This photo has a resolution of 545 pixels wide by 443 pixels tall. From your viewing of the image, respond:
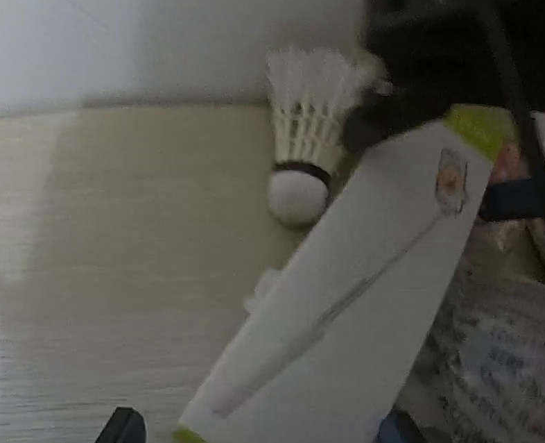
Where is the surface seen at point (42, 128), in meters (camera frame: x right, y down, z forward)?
(-0.146, -0.066, 0.243)

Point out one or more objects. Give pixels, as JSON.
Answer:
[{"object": "white shuttlecock", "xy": [308, 130]}]

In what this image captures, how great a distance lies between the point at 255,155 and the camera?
0.265 m

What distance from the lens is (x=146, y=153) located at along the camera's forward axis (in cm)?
24.5

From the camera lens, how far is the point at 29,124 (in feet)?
0.803

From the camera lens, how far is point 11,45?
231mm

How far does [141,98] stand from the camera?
31.7 centimetres

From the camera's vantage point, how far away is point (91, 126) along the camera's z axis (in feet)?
0.829

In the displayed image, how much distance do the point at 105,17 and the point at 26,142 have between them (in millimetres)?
98

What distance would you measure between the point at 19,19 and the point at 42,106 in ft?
0.264

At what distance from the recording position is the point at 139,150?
24.6cm

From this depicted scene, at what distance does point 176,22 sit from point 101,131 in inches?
3.74

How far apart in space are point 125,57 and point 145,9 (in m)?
0.043

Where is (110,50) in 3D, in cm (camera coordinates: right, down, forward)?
(-11.1, -12.6, 27.1)

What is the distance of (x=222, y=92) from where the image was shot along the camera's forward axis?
339mm
